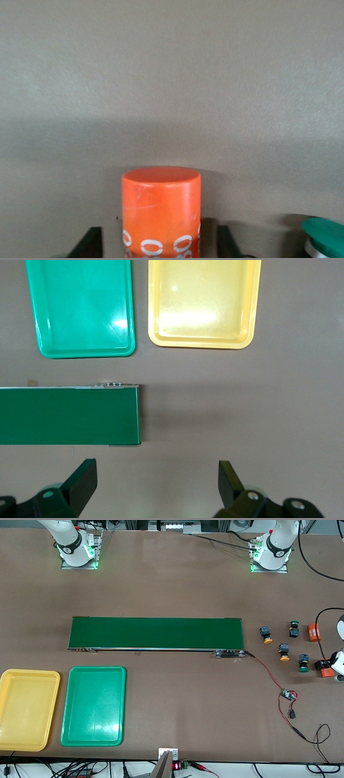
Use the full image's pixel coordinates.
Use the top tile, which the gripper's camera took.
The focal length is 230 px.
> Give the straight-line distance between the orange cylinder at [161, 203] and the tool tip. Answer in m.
0.057
